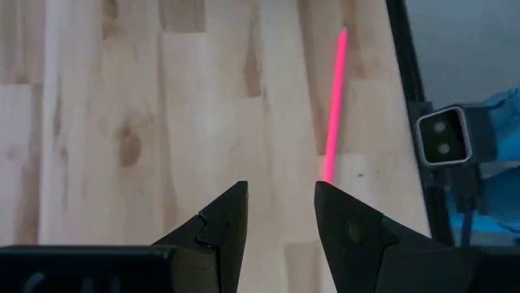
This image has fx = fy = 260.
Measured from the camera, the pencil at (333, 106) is 24 centimetres away.
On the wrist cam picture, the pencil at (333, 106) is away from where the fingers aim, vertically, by 1 centimetre up.
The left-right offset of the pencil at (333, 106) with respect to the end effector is 5 centimetres to the right.
